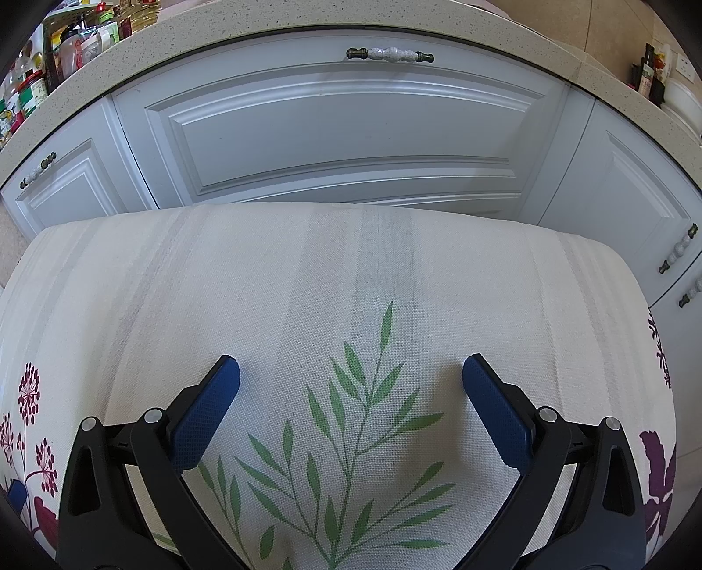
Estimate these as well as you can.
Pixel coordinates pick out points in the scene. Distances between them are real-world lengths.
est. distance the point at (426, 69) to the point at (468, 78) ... 7.6 cm
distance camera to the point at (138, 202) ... 32.5 cm
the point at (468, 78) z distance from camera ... 29.9 cm
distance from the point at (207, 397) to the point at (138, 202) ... 42.1 cm
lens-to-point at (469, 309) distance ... 12.6 cm
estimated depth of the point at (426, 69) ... 28.6 cm
